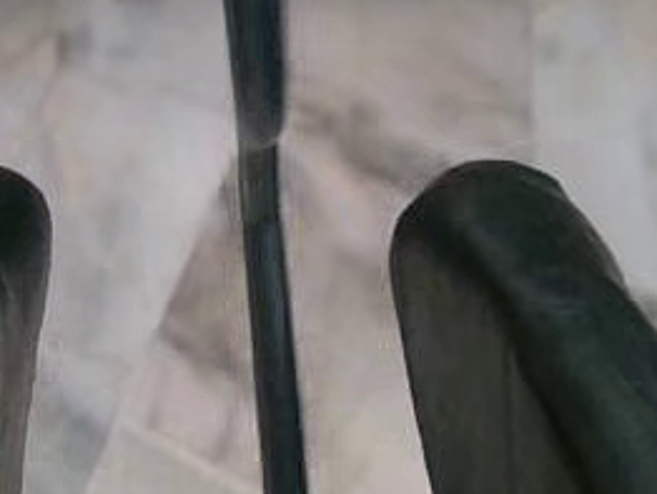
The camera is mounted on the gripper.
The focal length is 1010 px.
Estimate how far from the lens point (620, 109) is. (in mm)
I'd say 1082 millimetres.
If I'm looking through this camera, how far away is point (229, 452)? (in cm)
Close to 87.5 centimetres.
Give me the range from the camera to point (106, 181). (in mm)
It's 1000 millimetres away.
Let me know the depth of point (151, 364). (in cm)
90.8 centimetres or so.
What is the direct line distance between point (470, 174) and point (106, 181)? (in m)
I'd say 0.932 metres.
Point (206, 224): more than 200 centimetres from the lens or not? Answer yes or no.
No
